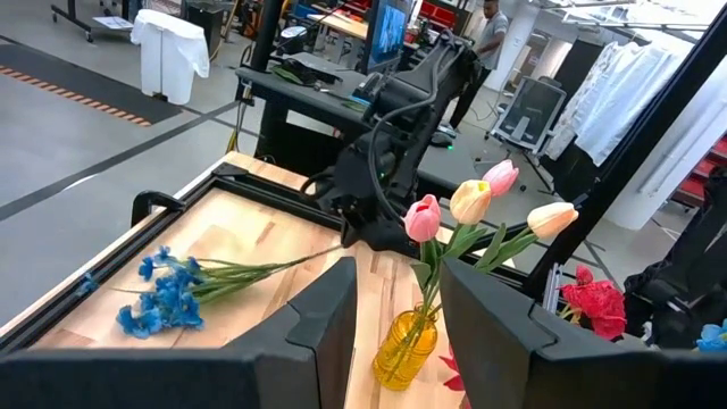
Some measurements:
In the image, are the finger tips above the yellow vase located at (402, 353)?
Yes
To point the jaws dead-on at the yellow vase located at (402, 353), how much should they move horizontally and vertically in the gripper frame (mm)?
37 mm to the right and 294 mm down
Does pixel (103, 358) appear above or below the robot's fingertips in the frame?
Below
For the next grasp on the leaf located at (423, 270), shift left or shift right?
Right
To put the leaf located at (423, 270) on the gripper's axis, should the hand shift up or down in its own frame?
Down
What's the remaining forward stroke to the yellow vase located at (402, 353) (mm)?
298 mm
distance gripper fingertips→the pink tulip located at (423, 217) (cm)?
20.5 cm
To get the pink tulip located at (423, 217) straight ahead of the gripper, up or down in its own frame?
Down
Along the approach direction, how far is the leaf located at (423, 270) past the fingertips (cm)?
25.2 cm
